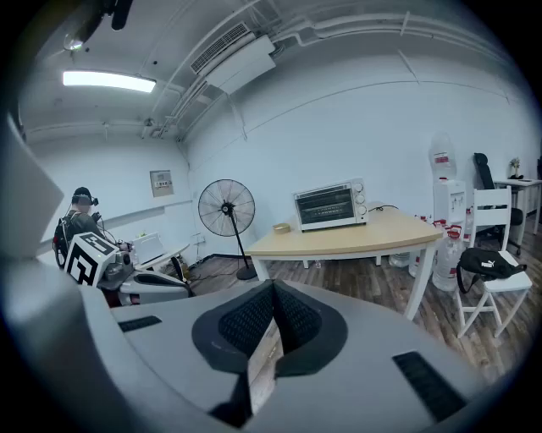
**I'm checking: the spot at pixel (179, 208) further than 200 centimetres from the camera? Reply YES or NO.**
YES

**So how far away from us is the spot at pixel (297, 267) in this picture? No need to be exact.**
The distance between the camera and the spot at pixel (297, 267) comes out to 180 centimetres.

**Give the range difference of the spot at pixel (174, 169) relative to the spot at pixel (284, 275). No need to be exact.**
The spot at pixel (174, 169) is farther from the camera than the spot at pixel (284, 275) by 69 centimetres.

**Is the spot at pixel (254, 223) at less than 90 centimetres from the camera? Reply YES or NO.**
NO

